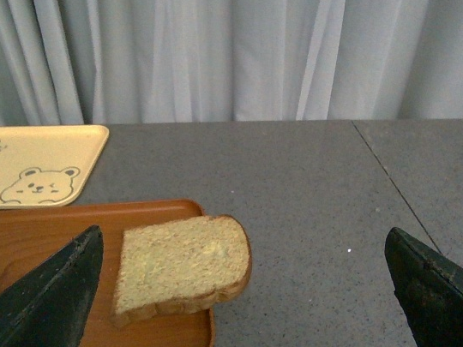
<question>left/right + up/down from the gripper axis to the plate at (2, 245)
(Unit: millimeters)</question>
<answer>left 275 mm / down 232 mm</answer>
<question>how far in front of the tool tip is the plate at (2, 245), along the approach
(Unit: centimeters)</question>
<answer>23.3 cm</answer>
